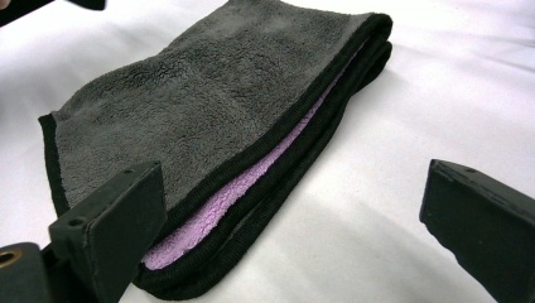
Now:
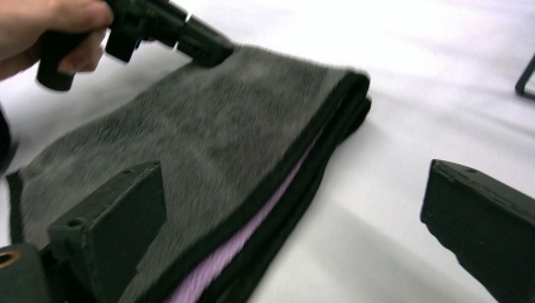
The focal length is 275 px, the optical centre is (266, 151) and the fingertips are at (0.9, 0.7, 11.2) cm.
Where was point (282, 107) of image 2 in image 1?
[304, 52]
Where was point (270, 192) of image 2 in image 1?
[293, 124]
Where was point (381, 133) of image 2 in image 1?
[401, 78]
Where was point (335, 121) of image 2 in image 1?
[356, 61]
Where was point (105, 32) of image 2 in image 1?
out of view
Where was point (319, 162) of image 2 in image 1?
[341, 99]
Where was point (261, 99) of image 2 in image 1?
[284, 46]
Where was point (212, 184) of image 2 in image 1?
[236, 119]
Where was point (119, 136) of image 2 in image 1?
[143, 81]
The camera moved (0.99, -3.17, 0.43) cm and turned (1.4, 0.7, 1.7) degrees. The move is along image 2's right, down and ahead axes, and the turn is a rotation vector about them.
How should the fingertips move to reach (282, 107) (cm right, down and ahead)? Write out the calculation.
Same point in image 1: (304, 52)
Lens distortion: small
With the camera's turn undone = (304, 52) rotated by (-1.4, -0.7, -1.7) degrees = (297, 59)
Disparity in y = 59 - 107 = -48 px
Pixels from centre = 59 - 151 = -92 px
Depth = (focal length * move down - pixels from centre * move ahead) / disparity = (275 * (-3.17) - (-92) * 0.43) / (-48) = (-871.75 - (-39.56)) / (-48) = -832.19 / (-48) = 17.3 cm
Right of the camera = (x - centre x) * depth / focal length = (282 - 266) * 17.3 / 275 = 1.0 cm
Down from the camera = (y - centre y) * depth / focal length = (107 - 151) * 17.3 / 275 = -2.8 cm
From the fingertips = (right, down, depth) - fingertips = (1.0, -2.8, 17.3) - (0.9, 0.7, 11.2) = (0.1, -3.5, 6.1) cm
Would the fingertips close on that exact spot? no
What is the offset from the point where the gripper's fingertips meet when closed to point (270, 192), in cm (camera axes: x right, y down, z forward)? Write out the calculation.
Same point in image 1: (293, 124)
Lens distortion: small
With the camera's turn undone = (293, 124) rotated by (-1.4, -0.7, -1.7) degrees = (289, 130)
Disparity in y = 130 - 192 = -62 px
Pixels from centre = 130 - 151 = -21 px
Depth = (focal length * move down - pixels from centre * move ahead) / disparity = (275 * (-3.17) - (-21) * 0.43) / (-62) = (-871.75 - (-9.03)) / (-62) = -862.72 / (-62) = 13.9 cm
Right of the camera = (x - centre x) * depth / focal length = (270 - 266) * 13.9 / 275 = 0.2 cm
Down from the camera = (y - centre y) * depth / focal length = (192 - 151) * 13.9 / 275 = 2.1 cm
From the fingertips = (right, down, depth) - fingertips = (0.2, 2.1, 13.9) - (0.9, 0.7, 11.2) = (-0.7, 1.4, 2.7) cm
Would the fingertips close on that exact spot? no
